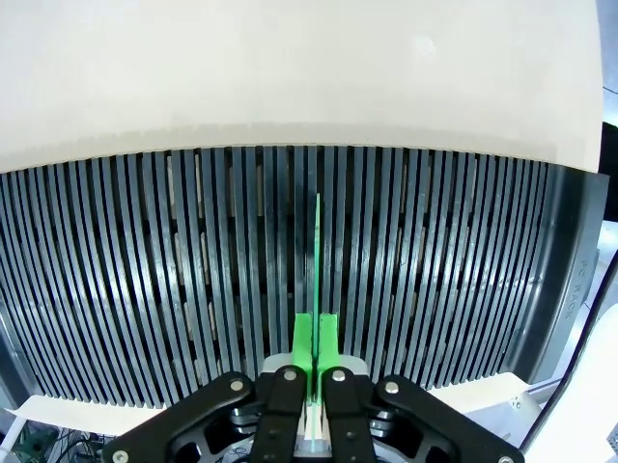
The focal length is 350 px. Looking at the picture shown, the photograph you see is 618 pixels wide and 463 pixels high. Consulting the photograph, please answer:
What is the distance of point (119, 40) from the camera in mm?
158

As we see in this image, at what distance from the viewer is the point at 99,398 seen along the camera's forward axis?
0.210 m

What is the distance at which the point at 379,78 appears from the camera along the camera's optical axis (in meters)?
0.186

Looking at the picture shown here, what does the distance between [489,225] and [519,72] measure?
0.374 ft

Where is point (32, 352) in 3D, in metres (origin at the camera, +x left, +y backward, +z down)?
(0.209, -0.191, 0.085)

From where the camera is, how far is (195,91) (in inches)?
6.92

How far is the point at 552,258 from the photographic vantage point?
0.211 m

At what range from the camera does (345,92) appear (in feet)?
0.613

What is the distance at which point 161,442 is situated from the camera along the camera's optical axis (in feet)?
0.238

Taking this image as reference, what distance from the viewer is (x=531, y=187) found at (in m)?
0.197

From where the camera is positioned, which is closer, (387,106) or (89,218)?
(89,218)

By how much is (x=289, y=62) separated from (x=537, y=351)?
27.7 centimetres

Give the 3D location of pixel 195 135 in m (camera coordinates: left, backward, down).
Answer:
(0.065, -0.184, -0.060)

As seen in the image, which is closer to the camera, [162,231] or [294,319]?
[162,231]

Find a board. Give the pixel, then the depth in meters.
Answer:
(298, 231), 0.187 meters

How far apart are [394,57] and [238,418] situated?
0.656 feet

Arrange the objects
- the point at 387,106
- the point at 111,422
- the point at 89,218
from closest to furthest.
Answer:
the point at 89,218 < the point at 387,106 < the point at 111,422

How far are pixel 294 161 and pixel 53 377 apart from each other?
241mm
